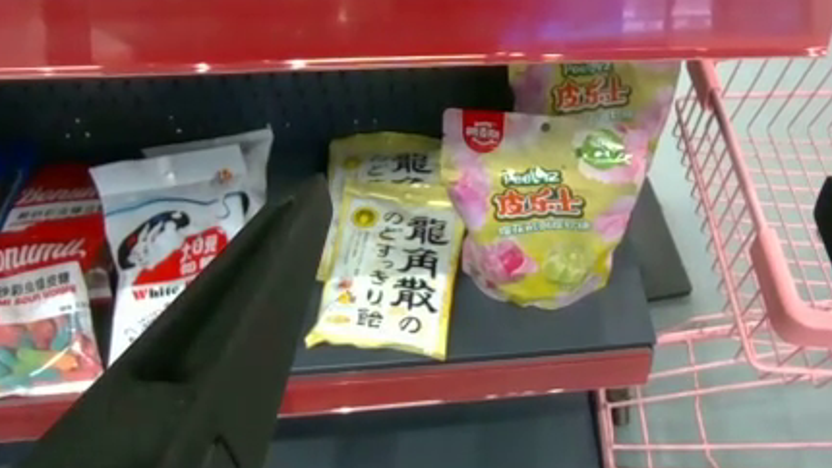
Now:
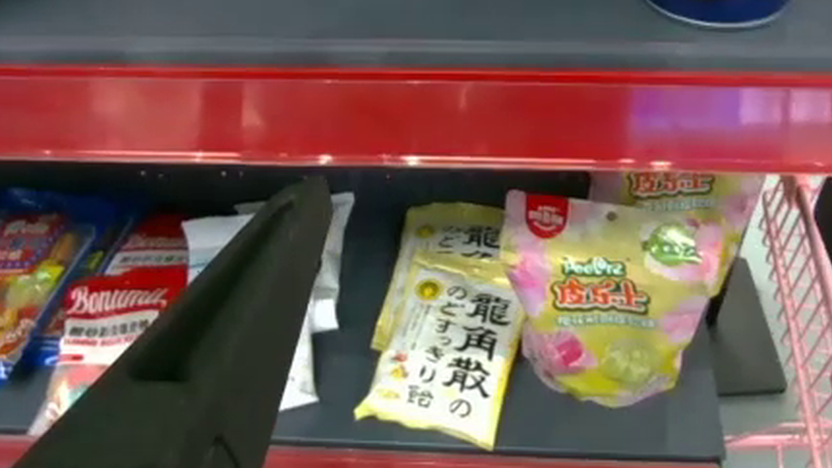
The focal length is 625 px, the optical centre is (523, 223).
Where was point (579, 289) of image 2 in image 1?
[518, 199]
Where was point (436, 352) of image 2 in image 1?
[380, 276]
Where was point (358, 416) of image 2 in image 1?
[310, 344]
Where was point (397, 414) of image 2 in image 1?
[349, 337]
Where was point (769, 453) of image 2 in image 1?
[680, 347]
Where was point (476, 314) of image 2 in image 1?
[415, 236]
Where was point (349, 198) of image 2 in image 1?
[267, 134]
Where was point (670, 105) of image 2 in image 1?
[627, 0]
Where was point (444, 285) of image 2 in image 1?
[379, 211]
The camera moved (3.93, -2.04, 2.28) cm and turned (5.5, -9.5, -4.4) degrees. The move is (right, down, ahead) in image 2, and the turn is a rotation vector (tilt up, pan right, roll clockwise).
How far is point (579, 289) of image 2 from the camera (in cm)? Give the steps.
Match in image 1: (518, 199)
Lens distortion: small
Without the rotation = (518, 199) rotated by (-5.5, 9.5, 4.4) degrees = (622, 263)
Disparity in x = 622 − 579 = 43 px
Pixels from centre = 622 − 523 = 99 px
Depth = (focal length × move right − pixels from centre × move ahead) ÷ disparity = (625 × 3.93 − 99 × 2.28) ÷ 43 = (2456.25 − 225.72) ÷ 43 = 2230.53 ÷ 43 = 51.9 cm
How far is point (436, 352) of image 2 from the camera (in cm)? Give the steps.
Match in image 1: (380, 276)
Lens distortion: small
Without the rotation = (380, 276) rotated by (-5.5, 9.5, 4.4) degrees = (479, 328)
Disparity in x = 479 − 436 = 43 px
Pixels from centre = 479 − 523 = -44 px
Depth = (focal length × move right − pixels from centre × move ahead) ÷ disparity = (625 × 3.93 − (-44) × 2.28) ÷ 43 = (2456.25 − (-100.32)) ÷ 43 = 2556.57 ÷ 43 = 59.5 cm
